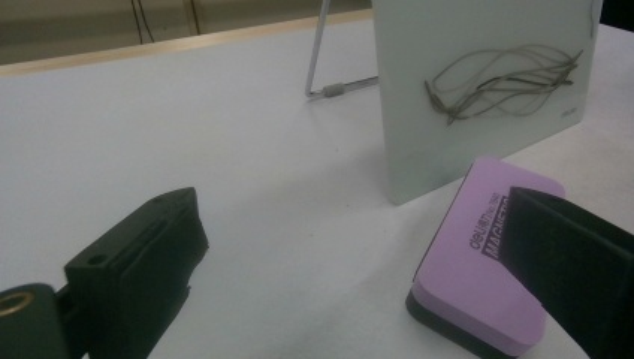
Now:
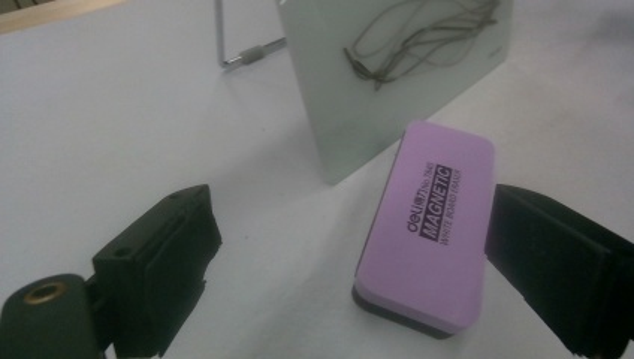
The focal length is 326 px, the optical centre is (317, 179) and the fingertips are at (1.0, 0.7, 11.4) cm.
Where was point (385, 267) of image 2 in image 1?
[444, 274]
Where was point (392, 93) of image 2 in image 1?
[463, 130]
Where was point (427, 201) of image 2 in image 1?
[491, 225]
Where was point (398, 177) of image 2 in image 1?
[463, 201]
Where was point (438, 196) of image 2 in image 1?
[502, 222]
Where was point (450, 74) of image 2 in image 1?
[521, 123]
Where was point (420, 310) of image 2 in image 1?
[479, 319]
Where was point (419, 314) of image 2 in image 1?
[476, 325]
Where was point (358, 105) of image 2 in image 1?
[430, 134]
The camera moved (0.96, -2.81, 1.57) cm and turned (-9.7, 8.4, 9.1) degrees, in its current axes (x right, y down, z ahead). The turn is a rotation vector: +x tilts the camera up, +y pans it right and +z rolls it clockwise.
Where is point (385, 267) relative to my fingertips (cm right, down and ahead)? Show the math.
Match in image 1: (444, 274)
Lens distortion: small
Corrected for the turn = (444, 274) rotated by (9.7, -8.4, -9.1) degrees = (397, 198)
Disparity in y = 198 - 267 = -69 px
Pixels from centre = 198 - 179 = 19 px
Depth = (focal length * move down - pixels from centre * move ahead) / disparity = (326 * (-2.81) - 19 * 1.57) / (-69) = (-916.06 - 29.83) / (-69) = -945.89 / (-69) = 13.7 cm
Right of the camera = (x - centre x) * depth / focal length = (385 - 317) * 13.7 / 326 = 2.9 cm
Down from the camera = (y - centre y) * depth / focal length = (267 - 179) * 13.7 / 326 = 3.7 cm
Offset = (right, down, depth) - fingertips = (2.9, 3.7, 13.7) - (1.0, 0.7, 11.4) = (1.9, 3.0, 2.3) cm
Between the fingers? no
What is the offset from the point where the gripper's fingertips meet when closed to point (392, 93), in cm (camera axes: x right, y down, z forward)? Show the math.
Match in image 1: (463, 130)
Lens distortion: small
Corrected for the turn = (463, 130) rotated by (9.7, -8.4, -9.1) degrees = (400, 57)
Disparity in y = 57 - 93 = -36 px
Pixels from centre = 57 - 179 = -122 px
Depth = (focal length * move down - pixels from centre * move ahead) / disparity = (326 * (-2.81) - (-122) * 1.57) / (-36) = (-916.06 - (-191.54)) / (-36) = -724.52 / (-36) = 20.1 cm
Right of the camera = (x - centre x) * depth / focal length = (392 - 317) * 20.1 / 326 = 4.6 cm
Down from the camera = (y - centre y) * depth / focal length = (93 - 179) * 20.1 / 326 = -5.3 cm
Offset = (right, down, depth) - fingertips = (4.6, -5.3, 20.1) - (1.0, 0.7, 11.4) = (3.6, -6.0, 8.7) cm
Between the fingers? no
